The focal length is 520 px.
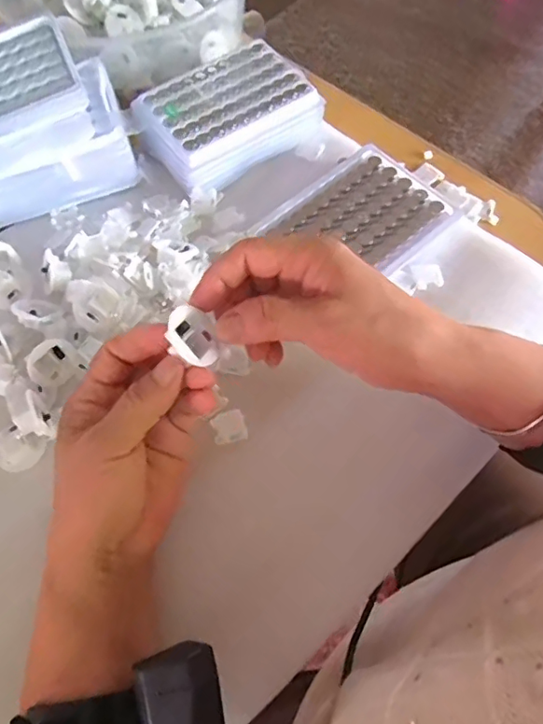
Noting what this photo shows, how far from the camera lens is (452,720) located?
0.179 metres

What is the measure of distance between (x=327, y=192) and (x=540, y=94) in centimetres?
144.1

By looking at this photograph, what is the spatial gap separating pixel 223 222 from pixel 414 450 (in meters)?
0.220

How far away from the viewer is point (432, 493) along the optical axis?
0.323 m

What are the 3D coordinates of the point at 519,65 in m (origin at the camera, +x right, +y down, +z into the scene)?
(0.718, -0.859, 1.518)

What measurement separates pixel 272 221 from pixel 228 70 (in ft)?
0.474

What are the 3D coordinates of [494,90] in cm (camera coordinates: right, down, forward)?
(62.8, -76.5, 147.8)

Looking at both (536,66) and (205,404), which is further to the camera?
(536,66)

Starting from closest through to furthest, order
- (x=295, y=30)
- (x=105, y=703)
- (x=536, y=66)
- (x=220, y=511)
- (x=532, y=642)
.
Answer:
1. (x=532, y=642)
2. (x=105, y=703)
3. (x=220, y=511)
4. (x=536, y=66)
5. (x=295, y=30)

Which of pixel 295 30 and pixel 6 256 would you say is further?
pixel 295 30

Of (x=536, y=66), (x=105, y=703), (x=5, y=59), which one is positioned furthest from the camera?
(x=536, y=66)

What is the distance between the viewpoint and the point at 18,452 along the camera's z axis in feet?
1.059

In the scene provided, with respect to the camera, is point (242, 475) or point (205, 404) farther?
point (242, 475)

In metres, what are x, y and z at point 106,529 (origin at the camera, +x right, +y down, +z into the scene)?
(-0.082, 0.083, 0.260)

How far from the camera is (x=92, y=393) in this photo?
28.1 centimetres

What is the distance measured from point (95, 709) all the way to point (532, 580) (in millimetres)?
202

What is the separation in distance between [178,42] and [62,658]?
47.4 centimetres

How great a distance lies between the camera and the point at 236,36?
1.625 feet

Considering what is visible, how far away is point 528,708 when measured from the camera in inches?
6.81

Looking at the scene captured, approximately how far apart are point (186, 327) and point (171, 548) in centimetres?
12.9

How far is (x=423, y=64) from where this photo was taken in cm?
157.6

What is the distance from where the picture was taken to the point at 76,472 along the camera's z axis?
0.258 meters

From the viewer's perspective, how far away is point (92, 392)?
281 millimetres
